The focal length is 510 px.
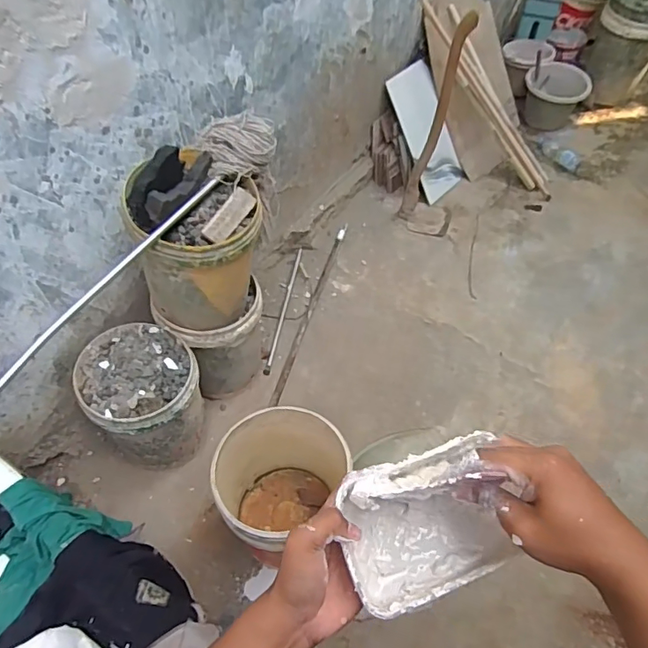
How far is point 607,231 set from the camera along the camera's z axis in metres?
2.477

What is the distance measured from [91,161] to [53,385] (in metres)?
0.644

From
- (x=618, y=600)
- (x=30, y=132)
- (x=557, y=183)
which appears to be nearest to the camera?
(x=618, y=600)

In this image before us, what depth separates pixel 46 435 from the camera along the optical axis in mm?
1551

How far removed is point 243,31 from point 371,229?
104.2cm

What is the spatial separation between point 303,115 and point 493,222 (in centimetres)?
99.4

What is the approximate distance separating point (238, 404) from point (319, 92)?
45.33 inches

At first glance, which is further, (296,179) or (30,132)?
(296,179)

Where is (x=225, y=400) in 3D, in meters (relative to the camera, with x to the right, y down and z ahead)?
(-0.347, 0.275, 1.778)

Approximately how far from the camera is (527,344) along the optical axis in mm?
2001

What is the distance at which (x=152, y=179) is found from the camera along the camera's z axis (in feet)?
3.640

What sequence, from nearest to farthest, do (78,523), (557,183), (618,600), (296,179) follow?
(618,600), (78,523), (296,179), (557,183)

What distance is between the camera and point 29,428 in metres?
1.486

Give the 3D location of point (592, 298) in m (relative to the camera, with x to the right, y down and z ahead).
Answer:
(1.089, -0.091, 2.140)

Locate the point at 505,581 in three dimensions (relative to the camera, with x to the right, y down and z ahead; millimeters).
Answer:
(518, 736, 1385)

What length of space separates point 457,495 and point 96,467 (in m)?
1.527

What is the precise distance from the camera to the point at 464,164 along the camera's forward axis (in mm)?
2646

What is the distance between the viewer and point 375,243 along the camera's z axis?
2.337 meters

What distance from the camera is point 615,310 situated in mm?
2097

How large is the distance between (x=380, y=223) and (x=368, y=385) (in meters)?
0.897

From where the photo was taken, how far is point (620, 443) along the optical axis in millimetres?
1691

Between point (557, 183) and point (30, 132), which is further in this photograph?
point (557, 183)

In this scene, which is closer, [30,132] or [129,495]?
[30,132]
